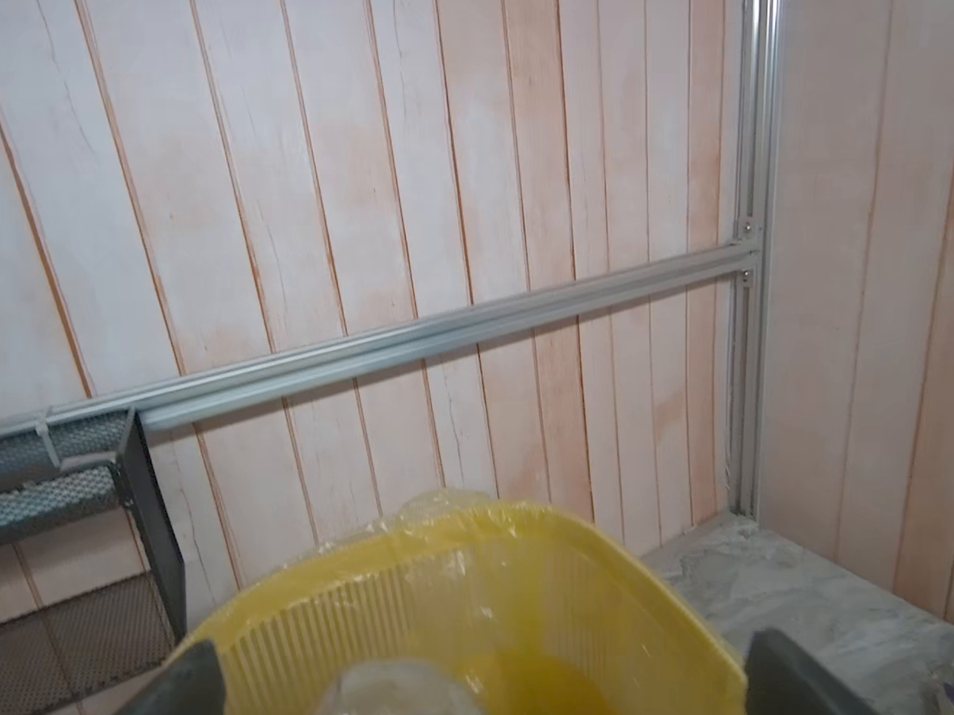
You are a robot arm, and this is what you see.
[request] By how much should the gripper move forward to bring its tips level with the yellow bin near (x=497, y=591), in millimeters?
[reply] 192 millimeters
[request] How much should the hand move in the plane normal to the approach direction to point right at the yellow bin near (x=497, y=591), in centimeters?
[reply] Right: 1.1 centimeters, then down: 20.0 centimeters
